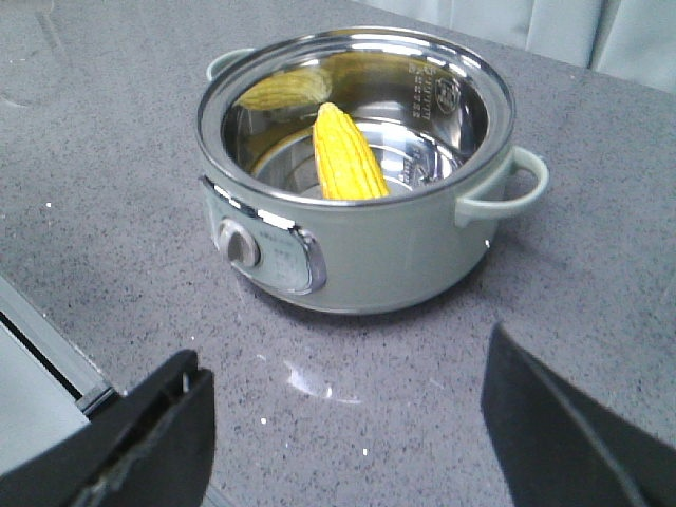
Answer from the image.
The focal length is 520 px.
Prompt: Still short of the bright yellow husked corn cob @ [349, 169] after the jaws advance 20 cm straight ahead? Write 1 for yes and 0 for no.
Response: 1

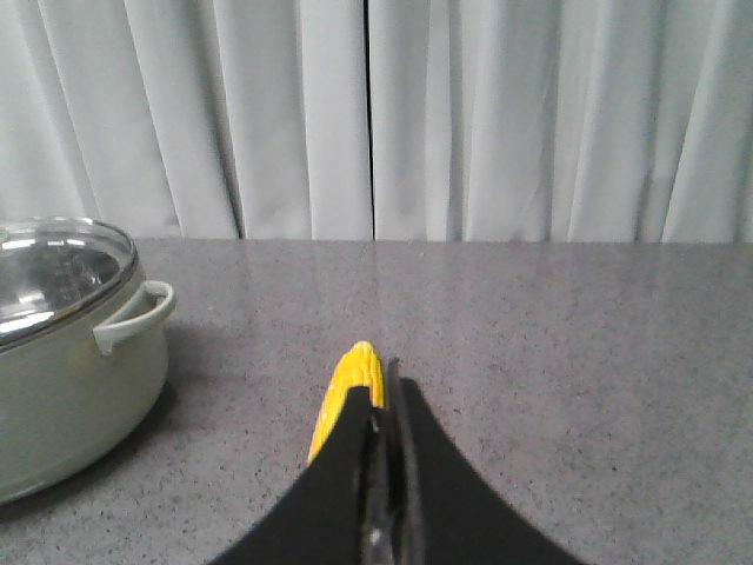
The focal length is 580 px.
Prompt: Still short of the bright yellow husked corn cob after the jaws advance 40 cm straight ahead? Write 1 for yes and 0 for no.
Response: 0

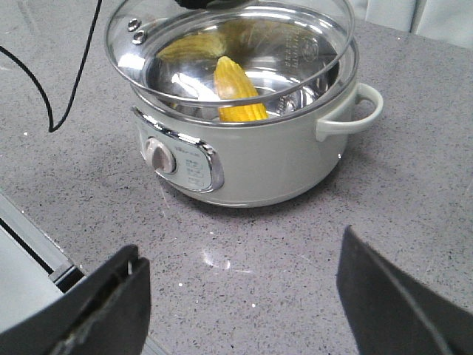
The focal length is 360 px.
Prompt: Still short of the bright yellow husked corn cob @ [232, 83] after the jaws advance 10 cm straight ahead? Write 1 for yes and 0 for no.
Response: 1

